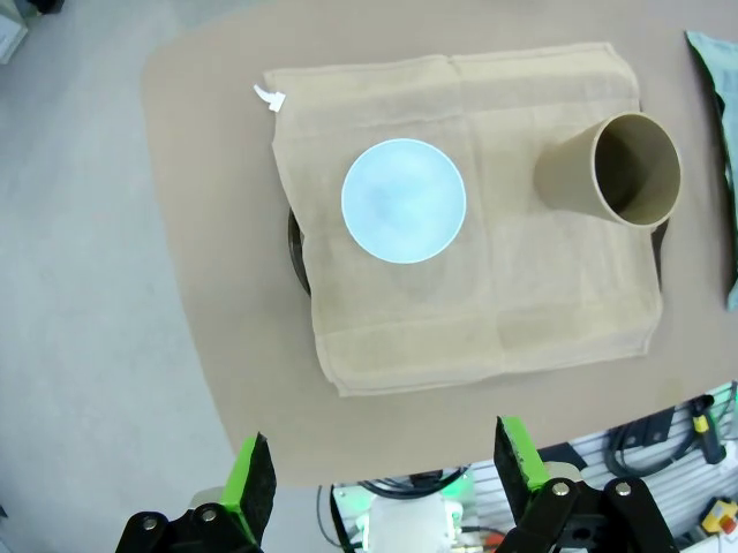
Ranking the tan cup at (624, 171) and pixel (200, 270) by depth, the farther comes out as pixel (200, 270).
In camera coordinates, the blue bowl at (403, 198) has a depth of 0.389 meters.
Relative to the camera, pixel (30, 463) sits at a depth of 1.666 meters.
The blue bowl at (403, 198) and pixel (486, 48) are 0.197 meters apart.
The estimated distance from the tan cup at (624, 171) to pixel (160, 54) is 0.524 meters.
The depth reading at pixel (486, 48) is 0.390 meters.
